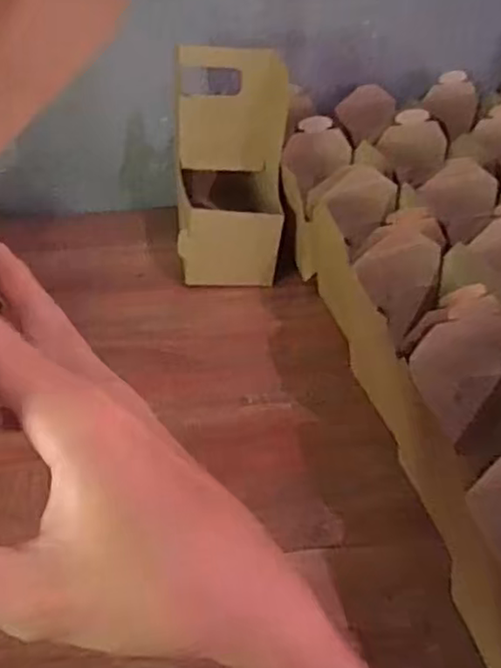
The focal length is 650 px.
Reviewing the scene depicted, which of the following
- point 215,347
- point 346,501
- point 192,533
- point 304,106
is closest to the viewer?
point 192,533

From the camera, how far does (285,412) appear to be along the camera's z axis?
1.845 ft

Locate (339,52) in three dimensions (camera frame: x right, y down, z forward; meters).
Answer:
(0.107, -0.337, 0.746)

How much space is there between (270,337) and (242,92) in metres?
0.252

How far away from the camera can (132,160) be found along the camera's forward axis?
765 mm

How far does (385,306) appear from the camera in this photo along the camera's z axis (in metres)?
0.577

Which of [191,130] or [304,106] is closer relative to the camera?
[191,130]

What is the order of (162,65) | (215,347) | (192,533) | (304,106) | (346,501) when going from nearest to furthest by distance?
(192,533)
(346,501)
(215,347)
(162,65)
(304,106)

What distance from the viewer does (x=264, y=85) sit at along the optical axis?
2.075ft

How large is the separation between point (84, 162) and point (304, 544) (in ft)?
1.591

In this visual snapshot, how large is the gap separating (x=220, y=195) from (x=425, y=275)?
1.042 feet

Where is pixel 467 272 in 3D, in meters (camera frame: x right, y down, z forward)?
(0.170, -0.052, 0.539)

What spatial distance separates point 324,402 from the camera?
0.570 meters

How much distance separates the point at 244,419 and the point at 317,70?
439mm

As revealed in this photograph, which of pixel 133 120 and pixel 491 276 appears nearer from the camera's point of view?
pixel 491 276

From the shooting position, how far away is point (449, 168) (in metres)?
0.630

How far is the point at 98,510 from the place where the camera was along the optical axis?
0.192m

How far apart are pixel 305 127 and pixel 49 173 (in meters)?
0.300

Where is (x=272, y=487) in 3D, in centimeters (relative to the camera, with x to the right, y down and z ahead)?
(1.4, 11.1, 52.1)

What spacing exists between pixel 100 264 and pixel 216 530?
1.782ft

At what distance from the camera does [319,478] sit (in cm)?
51.8

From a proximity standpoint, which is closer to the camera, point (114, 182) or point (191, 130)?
point (191, 130)

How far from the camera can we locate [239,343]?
2.040 feet
